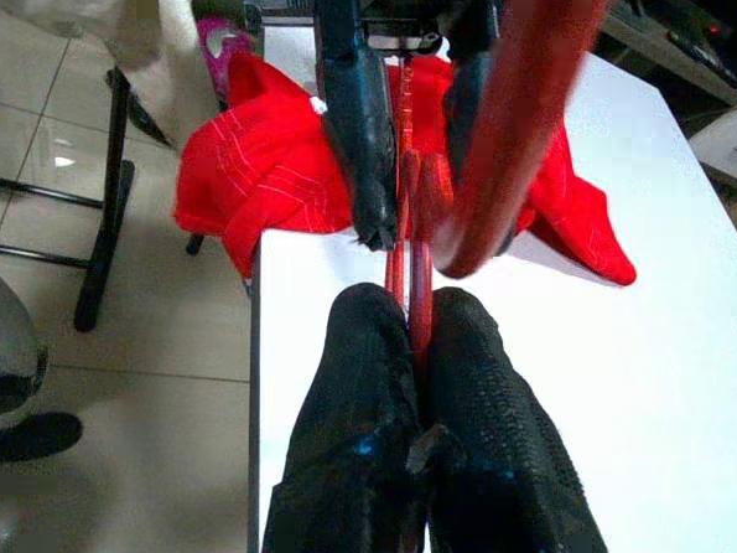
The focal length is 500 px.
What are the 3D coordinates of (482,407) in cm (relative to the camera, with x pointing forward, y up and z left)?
(6.1, -1.6, -1.4)

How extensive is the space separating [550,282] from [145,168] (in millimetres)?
942

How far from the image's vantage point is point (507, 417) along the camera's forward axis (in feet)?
0.197

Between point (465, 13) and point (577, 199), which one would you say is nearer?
point (465, 13)

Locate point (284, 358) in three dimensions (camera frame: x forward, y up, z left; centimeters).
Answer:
(28.3, -4.7, 4.8)

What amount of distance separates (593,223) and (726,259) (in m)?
0.270

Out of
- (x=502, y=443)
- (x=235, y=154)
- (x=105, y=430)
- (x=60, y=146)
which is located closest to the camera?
(x=502, y=443)

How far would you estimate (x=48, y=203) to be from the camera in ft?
3.176

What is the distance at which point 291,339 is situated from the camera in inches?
11.47

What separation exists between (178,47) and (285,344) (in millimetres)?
387

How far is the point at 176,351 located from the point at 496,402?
0.922 meters

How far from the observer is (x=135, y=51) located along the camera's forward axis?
52.2 cm

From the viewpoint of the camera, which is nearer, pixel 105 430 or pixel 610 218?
pixel 610 218

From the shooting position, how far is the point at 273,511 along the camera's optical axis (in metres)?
0.060

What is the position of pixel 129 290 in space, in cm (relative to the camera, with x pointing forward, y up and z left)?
(92.1, -2.6, 44.1)

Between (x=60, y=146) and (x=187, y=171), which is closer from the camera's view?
(x=187, y=171)

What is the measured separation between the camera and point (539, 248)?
17.48 inches

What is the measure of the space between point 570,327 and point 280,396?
0.252m

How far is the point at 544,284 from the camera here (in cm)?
42.1

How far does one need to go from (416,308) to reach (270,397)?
8.21 inches

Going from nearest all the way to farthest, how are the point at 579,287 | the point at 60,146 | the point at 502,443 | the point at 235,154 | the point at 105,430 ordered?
1. the point at 502,443
2. the point at 235,154
3. the point at 579,287
4. the point at 105,430
5. the point at 60,146

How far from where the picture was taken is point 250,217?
1.037 ft

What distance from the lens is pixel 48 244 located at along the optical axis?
0.924 meters
